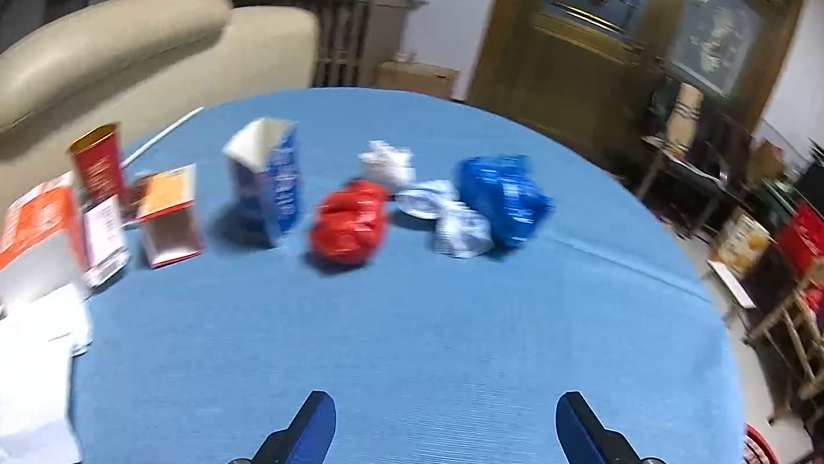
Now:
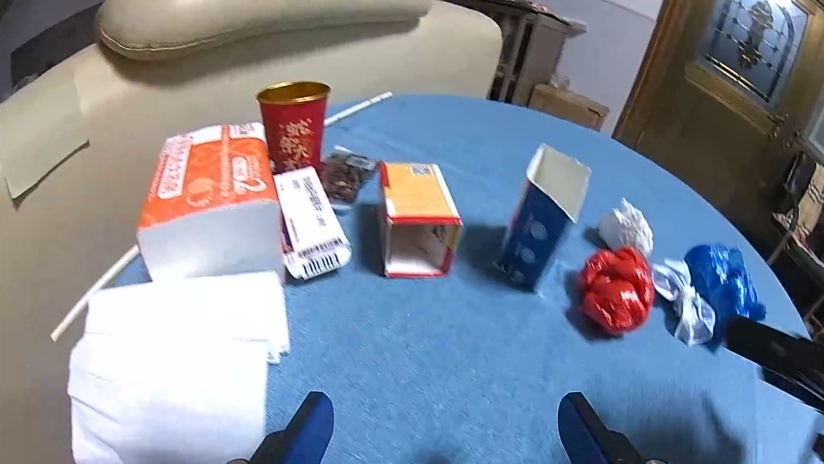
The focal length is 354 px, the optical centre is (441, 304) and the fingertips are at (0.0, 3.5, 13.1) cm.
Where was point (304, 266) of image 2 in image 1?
[97, 276]
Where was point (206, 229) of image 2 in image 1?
[26, 267]
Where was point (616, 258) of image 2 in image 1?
[344, 193]
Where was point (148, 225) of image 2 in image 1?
out of view
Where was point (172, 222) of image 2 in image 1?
[5, 268]
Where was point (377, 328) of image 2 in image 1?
[148, 309]
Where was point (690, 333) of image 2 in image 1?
[457, 246]
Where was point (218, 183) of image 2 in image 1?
[32, 230]
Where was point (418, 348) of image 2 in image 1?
[177, 317]
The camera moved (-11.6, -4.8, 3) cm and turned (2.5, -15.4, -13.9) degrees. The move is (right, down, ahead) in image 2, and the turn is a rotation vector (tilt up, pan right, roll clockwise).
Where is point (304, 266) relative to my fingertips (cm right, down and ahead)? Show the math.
Same point in image 1: (97, 276)
Lens distortion: too large to triangulate
Estimated depth ≈ 21.9 cm
Right of the camera ≈ -9.0 cm
Down from the camera ≈ -2.5 cm
From the fingertips = (right, down, depth) − fingertips = (-9.0, -2.5, 21.9) − (0.0, 3.5, 13.1) = (-9.0, -6.0, 8.8) cm
Is that point where the fingertips would close? no
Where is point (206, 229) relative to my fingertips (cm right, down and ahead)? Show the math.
Same point in image 1: (26, 267)
Lens distortion: too large to triangulate
Estimated depth ≈ 16.1 cm
Right of the camera ≈ -13.0 cm
Down from the camera ≈ -4.1 cm
From the fingertips = (right, down, depth) − fingertips = (-13.0, -4.1, 16.1) − (0.0, 3.5, 13.1) = (-13.0, -7.6, 3.0) cm
Is that point where the fingertips would close? no
